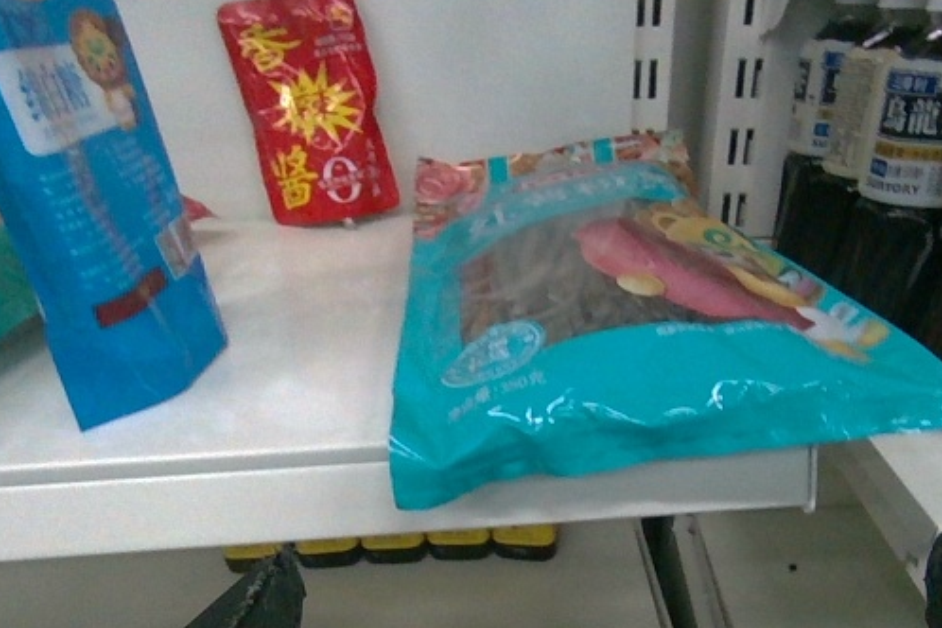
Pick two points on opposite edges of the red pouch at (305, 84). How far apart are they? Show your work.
True span ≈ 9.2 cm
Edges: (245, 102), (372, 65)
Span in the image = √((372 - 245)² + (102 - 65)²) = 132 px
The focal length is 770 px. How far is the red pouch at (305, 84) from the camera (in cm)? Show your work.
Distance = focal length × true span / span in the image = 770 × 9.2 / 132 = 53.7 cm
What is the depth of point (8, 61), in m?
0.254
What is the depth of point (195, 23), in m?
0.510
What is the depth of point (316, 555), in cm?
68.2
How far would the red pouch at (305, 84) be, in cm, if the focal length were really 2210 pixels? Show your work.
Distance = focal length × true span / span in the image = 2210 × 9.2 / 132 = 154.0 cm
